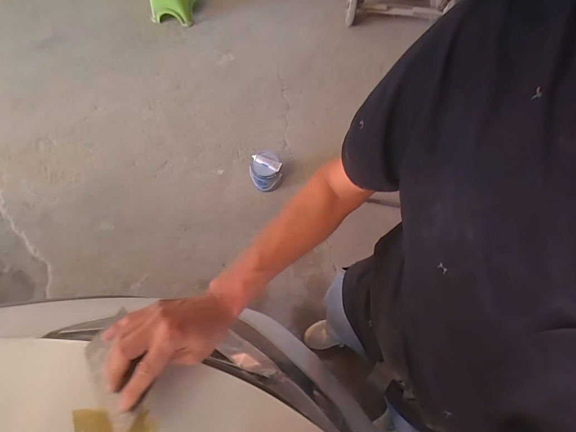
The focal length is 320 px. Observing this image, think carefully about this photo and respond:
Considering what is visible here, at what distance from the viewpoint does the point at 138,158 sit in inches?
73.26

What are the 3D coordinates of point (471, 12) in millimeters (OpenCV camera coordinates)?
(138, -153, 244)

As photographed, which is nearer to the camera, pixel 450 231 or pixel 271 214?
pixel 450 231

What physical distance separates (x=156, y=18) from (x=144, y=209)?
1.35 metres

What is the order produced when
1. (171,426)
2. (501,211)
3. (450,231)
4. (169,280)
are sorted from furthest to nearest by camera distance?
1. (169,280)
2. (171,426)
3. (450,231)
4. (501,211)

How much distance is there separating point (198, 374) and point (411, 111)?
40.3cm

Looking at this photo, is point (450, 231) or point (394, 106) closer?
point (450, 231)

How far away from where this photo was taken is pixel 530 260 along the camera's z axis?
23.1cm

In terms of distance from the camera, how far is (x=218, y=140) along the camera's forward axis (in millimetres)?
1953

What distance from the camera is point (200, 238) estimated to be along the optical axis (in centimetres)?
166.3

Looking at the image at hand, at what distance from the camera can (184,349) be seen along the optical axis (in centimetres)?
38.8

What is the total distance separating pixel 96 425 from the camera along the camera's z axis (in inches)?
14.48

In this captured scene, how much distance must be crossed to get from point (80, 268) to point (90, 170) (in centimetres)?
58.8

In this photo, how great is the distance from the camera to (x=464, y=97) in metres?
0.25

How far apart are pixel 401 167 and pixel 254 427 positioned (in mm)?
363

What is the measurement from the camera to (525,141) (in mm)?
222

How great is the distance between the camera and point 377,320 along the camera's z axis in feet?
1.57

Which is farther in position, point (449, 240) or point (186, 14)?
point (186, 14)

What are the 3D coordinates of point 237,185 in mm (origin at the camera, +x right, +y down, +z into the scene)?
(-301, -180, 1913)

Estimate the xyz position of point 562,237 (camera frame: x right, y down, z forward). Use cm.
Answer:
(17.6, 1.4, 20.8)

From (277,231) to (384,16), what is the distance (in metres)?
2.63

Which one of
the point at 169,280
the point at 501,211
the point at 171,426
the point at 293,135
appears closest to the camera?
the point at 501,211
